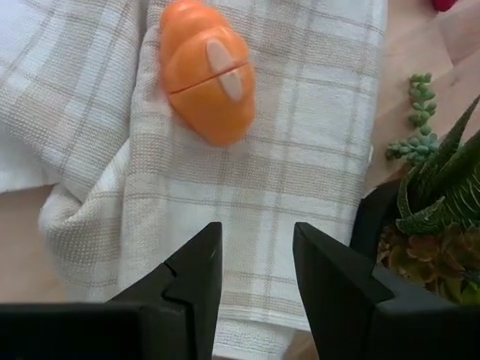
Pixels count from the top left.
Q: Seen from the camera, would moving leftward make the gripper's sideways miss of the spiky potted plant @ (452,220) worse?
A: yes
Q: Laying a cloth over one half of the frame, left or right, which half leaves the spiky potted plant @ (452,220) covered?
A: right
